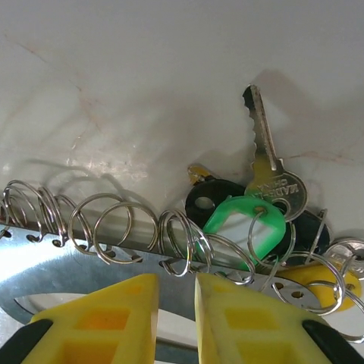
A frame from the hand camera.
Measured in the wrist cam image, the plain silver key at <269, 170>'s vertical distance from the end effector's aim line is 3.7 cm up.
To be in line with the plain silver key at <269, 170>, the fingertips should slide 2.7 cm to the right.
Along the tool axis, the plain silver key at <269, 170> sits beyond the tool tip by 1.0 cm.
